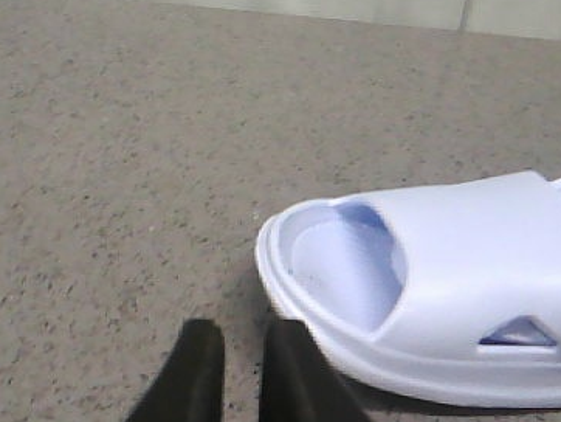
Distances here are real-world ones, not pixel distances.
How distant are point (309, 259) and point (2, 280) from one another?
121 millimetres

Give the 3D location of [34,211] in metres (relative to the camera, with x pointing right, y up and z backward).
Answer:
(-0.110, 0.000, -0.338)

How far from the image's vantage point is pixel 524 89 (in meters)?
0.544

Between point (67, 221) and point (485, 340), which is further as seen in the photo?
point (67, 221)

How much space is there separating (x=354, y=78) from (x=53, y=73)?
19.6cm

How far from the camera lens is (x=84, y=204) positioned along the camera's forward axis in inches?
13.75

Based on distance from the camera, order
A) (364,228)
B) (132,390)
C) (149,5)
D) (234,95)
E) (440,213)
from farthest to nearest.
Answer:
(149,5) → (234,95) → (364,228) → (440,213) → (132,390)

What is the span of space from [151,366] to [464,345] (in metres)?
0.110

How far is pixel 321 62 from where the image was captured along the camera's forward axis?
523 mm

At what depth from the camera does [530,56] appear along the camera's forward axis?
0.600 meters

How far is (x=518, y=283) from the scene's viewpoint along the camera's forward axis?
0.889 ft

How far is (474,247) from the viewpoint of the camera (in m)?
0.282

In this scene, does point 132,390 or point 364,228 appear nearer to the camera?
point 132,390

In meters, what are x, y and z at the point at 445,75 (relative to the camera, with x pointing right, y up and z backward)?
(0.117, 0.096, -0.541)

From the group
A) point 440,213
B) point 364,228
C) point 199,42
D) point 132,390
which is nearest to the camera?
point 132,390

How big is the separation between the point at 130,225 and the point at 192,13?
26.7 cm

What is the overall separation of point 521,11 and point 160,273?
427 millimetres

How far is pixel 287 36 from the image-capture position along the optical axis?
0.551 meters

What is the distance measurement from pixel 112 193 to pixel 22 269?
2.58 inches

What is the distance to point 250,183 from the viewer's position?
0.386 meters

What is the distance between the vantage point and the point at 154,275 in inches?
12.53

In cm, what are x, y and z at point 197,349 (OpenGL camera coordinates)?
(-1.1, -1.8, -10.1)

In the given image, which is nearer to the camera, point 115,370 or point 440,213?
point 115,370
